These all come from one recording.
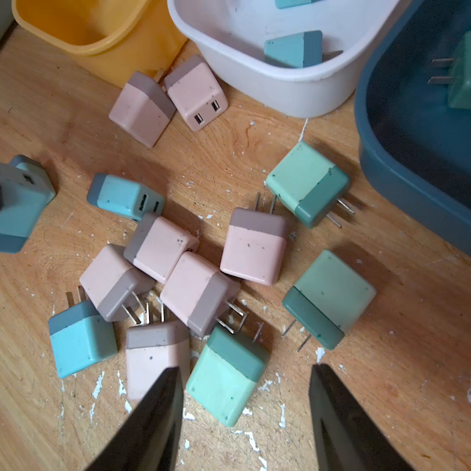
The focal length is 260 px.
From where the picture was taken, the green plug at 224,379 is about 17.1 cm away.
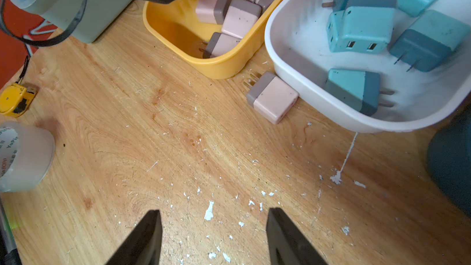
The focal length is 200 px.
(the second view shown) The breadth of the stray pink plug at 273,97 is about 4.3 cm.
